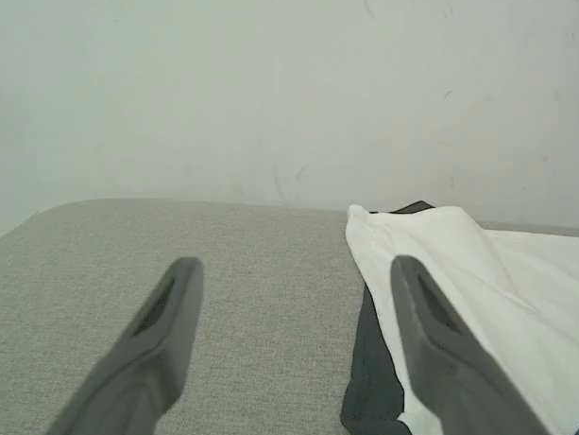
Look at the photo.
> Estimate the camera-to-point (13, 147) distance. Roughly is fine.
About 767 mm
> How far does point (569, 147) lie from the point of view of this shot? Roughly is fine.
About 636 mm
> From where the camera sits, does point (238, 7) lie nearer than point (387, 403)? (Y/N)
N
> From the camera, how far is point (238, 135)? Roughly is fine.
About 703 mm
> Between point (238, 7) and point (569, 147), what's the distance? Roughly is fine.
About 501 mm
